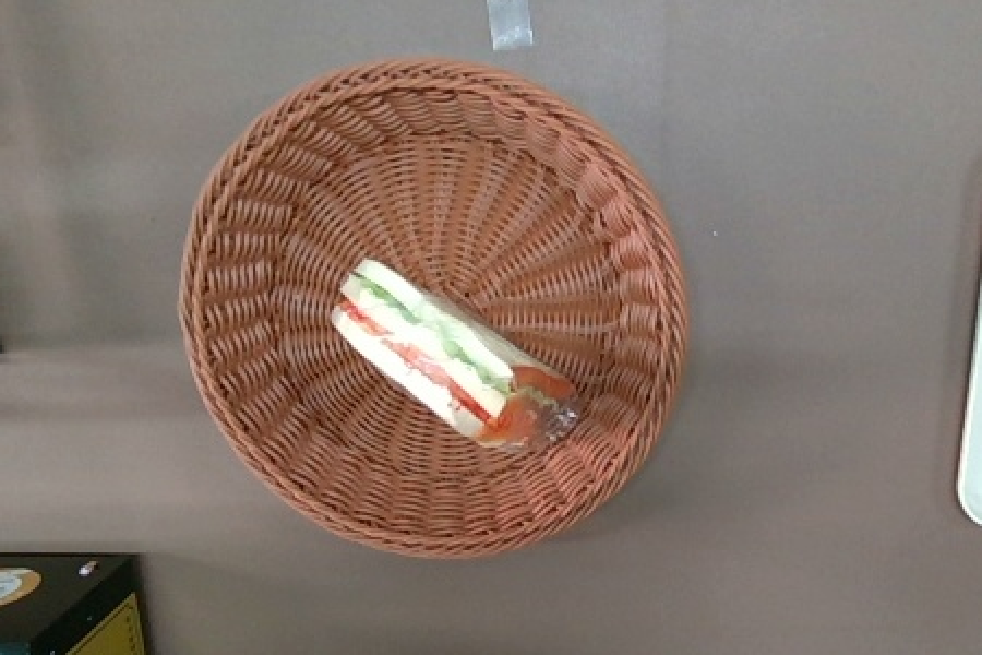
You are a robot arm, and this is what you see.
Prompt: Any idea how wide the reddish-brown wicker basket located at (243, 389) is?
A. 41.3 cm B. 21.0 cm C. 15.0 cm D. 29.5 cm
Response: D.

